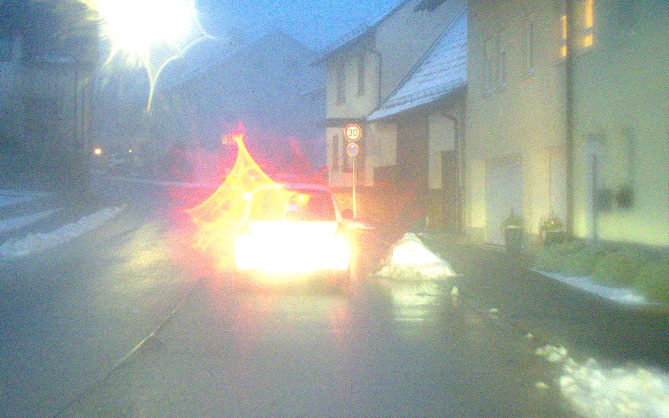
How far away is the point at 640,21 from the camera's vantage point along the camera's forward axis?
18.6 metres

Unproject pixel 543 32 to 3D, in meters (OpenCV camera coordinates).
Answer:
(4.27, -3.46, 24.07)

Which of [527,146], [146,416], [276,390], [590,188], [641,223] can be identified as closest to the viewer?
[146,416]

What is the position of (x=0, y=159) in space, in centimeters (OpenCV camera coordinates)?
(-1125, -155, 4049)

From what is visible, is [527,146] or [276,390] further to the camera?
[527,146]

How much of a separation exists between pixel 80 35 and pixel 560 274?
3657cm

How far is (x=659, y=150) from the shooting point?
17.5 meters

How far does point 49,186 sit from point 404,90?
1471 centimetres

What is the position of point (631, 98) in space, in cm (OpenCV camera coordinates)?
(469, -165, 1868)

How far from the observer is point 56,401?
806 cm

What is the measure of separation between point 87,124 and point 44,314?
3701 centimetres

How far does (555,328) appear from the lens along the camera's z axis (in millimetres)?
11711

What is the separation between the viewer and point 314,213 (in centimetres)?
1558

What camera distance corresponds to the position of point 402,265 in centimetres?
1810

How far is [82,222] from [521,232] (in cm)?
1202

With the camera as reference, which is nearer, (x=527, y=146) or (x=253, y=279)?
(x=253, y=279)

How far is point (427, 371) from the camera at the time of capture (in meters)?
9.44

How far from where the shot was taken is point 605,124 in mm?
19961

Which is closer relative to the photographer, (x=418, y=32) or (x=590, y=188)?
(x=590, y=188)

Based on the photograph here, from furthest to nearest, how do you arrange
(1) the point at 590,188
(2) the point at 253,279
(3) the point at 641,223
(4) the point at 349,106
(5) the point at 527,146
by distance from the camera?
(4) the point at 349,106, (5) the point at 527,146, (1) the point at 590,188, (3) the point at 641,223, (2) the point at 253,279

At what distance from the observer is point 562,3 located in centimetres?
2244

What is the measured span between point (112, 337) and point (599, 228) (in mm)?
11483

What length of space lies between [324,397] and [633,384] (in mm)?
2109
